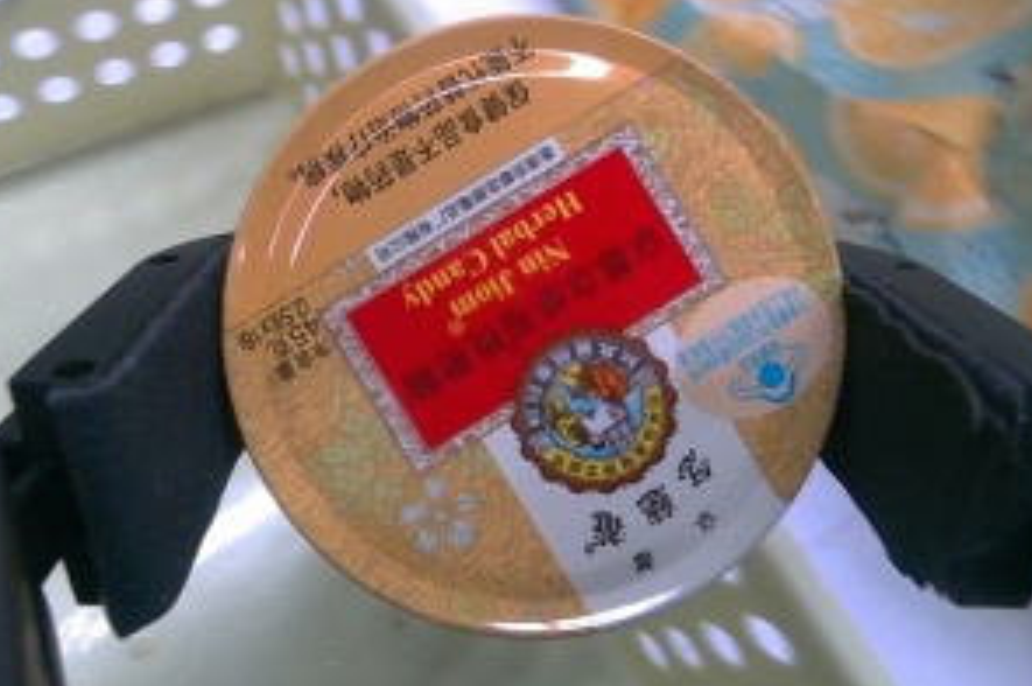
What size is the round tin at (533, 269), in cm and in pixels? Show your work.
Physical span ~ 6.4 cm
Endpoints: (533, 19), (533, 635)
Span in the image = 635 - 19 = 616 px
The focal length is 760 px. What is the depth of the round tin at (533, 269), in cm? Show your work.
Depth = focal length * physical span / span in the image = 760 * 6.4 / 616 = 7.9 cm
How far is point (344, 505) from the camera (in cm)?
7.7
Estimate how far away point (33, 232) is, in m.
0.203
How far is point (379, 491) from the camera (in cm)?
7.8
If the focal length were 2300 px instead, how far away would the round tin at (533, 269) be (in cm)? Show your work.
Depth = focal length * physical span / span in the image = 2300 * 6.4 / 616 = 23.9 cm
